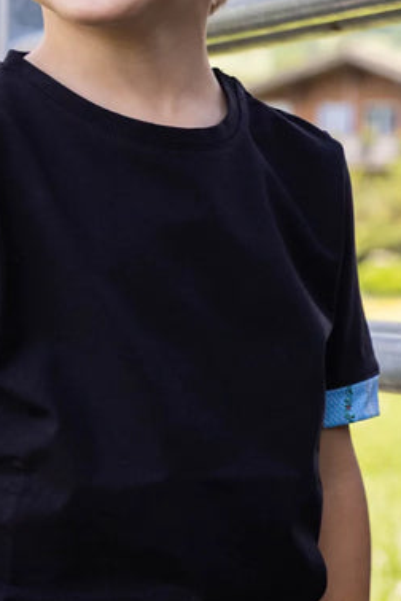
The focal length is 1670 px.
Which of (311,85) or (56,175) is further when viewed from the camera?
(311,85)

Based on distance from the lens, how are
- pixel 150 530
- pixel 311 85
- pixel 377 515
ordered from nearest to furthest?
pixel 150 530 → pixel 377 515 → pixel 311 85

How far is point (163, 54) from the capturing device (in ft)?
3.56

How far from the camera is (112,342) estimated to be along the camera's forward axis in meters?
0.99

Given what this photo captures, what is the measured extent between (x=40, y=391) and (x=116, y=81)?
22 cm

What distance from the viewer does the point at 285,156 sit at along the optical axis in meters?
1.14

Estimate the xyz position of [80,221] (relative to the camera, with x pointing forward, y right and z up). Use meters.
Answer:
(1.00, -0.07, 0.05)

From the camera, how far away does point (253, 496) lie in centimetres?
101

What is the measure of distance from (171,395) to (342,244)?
0.76ft

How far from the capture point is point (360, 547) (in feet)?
3.90

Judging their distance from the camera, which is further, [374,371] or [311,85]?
[311,85]

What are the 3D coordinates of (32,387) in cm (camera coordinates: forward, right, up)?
(97, -10, -5)

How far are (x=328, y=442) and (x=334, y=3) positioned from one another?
0.38 m

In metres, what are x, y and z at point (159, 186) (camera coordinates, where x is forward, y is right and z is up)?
(1.03, -0.03, 0.07)

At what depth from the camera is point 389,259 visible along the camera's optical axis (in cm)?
5345

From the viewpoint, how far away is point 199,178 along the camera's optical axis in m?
1.05

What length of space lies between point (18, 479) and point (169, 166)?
0.22 meters

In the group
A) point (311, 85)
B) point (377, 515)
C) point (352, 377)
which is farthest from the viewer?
point (311, 85)

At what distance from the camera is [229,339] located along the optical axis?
1.03 meters

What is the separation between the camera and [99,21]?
3.39 feet

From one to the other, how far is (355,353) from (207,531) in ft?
0.78

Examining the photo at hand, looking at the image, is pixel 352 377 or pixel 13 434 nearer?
pixel 13 434

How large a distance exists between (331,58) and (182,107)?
189 feet
